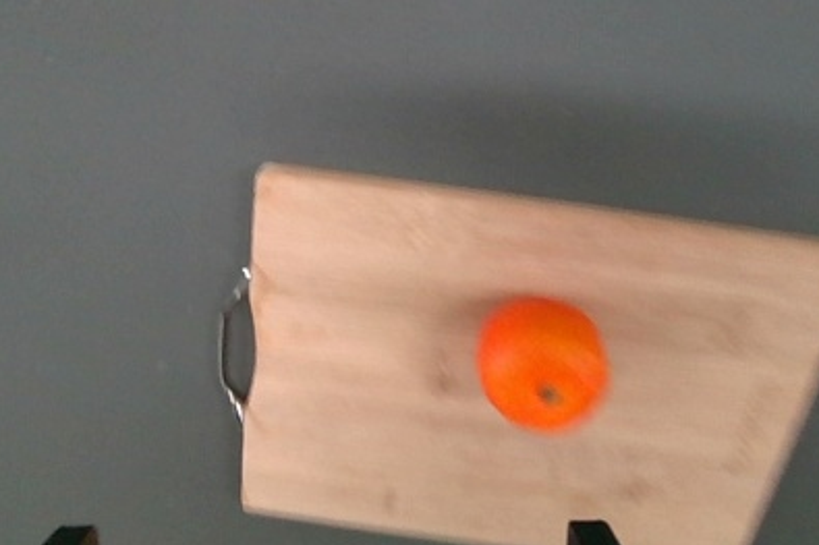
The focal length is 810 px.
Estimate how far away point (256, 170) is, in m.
0.446
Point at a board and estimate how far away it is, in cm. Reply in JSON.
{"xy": [374, 429], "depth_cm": 50.0}
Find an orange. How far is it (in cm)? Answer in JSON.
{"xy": [544, 376], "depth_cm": 41.0}
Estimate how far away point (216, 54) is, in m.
0.420
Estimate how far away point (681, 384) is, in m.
0.469
